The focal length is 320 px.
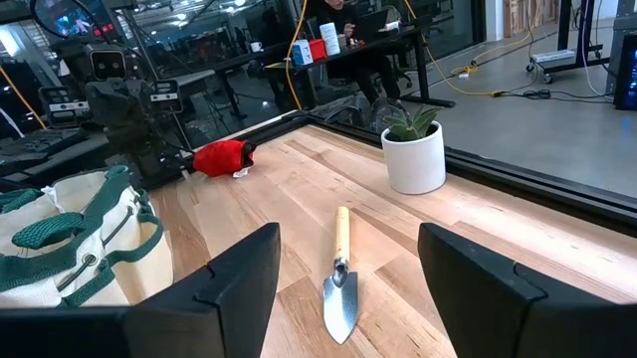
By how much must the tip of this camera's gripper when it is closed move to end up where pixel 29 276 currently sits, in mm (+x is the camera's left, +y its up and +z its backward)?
(199, -44, -94)

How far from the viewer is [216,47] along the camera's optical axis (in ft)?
11.813

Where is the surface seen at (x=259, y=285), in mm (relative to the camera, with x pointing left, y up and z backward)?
(16, -27, -81)

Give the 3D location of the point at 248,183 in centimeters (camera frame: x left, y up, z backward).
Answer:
(13.7, -0.8, -57.7)

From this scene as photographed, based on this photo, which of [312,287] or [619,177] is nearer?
[312,287]

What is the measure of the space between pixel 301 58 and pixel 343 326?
92.47 inches

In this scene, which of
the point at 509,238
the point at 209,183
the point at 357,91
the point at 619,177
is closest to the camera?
the point at 509,238

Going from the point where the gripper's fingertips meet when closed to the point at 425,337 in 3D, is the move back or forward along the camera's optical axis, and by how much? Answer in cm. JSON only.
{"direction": "forward", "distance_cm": 12.9}

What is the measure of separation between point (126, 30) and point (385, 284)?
1258 mm

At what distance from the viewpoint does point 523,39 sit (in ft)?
15.375

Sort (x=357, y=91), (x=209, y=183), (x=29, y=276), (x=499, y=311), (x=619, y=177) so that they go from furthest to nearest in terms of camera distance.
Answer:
(x=357, y=91) → (x=619, y=177) → (x=209, y=183) → (x=29, y=276) → (x=499, y=311)

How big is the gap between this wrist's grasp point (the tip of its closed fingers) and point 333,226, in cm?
29.0

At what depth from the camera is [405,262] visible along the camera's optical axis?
0.313 meters

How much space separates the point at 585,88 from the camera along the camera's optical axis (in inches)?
107.70

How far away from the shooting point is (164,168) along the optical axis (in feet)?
2.224

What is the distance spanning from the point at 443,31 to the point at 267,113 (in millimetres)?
2941

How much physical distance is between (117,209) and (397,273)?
0.264 meters

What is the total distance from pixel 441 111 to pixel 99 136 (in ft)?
9.238

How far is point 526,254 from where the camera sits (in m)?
0.284

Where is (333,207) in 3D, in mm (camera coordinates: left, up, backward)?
(-12, -38, -436)

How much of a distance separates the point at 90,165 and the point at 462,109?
9.575ft

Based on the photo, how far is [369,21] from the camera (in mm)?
2837

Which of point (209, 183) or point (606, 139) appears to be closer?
point (209, 183)

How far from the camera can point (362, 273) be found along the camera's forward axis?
313mm

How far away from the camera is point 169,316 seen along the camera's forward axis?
4.3cm

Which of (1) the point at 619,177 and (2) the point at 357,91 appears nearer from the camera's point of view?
(1) the point at 619,177

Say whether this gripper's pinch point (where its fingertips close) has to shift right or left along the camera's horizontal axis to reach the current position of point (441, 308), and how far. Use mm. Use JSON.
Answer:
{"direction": "right", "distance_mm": 22}
